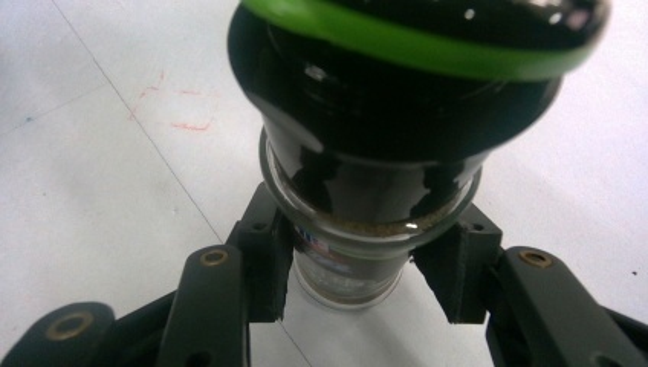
Query: How far away does pixel (495,162) sit from the point where this was shot, in meters?
Result: ~0.152 m
Query: How much distance separates the camera from pixel (173,231), in meters?
Result: ~0.137 m
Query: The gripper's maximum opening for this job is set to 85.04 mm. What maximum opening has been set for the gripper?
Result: 85.04 mm
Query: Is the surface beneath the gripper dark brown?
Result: No, it is white.
Query: How far does the spice jar at (349,263) lie from the point of view of this shot, in meters?
Result: ~0.062 m
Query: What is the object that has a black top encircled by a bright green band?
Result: It appears to be a glass spice jar or grinder.
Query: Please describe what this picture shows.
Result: A black two-fingered gripper is positioned around a glass container with a black and green top, which stands on a white surface marked with thin lines and faint red strokes.
Query: I'd like the distance from the camera to pixel (523,207). Report lengths in meters.
Result: ~0.142 m
